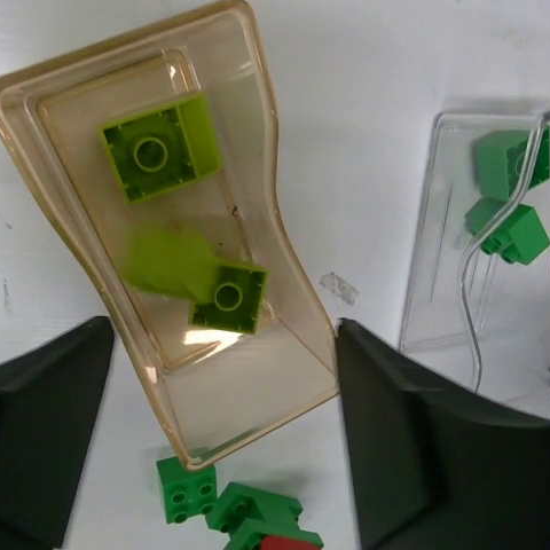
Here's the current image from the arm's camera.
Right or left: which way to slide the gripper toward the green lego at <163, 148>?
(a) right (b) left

(b)

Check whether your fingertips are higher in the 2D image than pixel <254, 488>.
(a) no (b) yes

(b)

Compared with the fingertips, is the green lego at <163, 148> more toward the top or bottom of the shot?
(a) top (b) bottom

(a)

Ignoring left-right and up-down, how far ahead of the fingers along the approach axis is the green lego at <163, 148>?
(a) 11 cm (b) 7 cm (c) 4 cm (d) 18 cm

(b)

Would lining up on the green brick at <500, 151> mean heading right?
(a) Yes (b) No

(a)

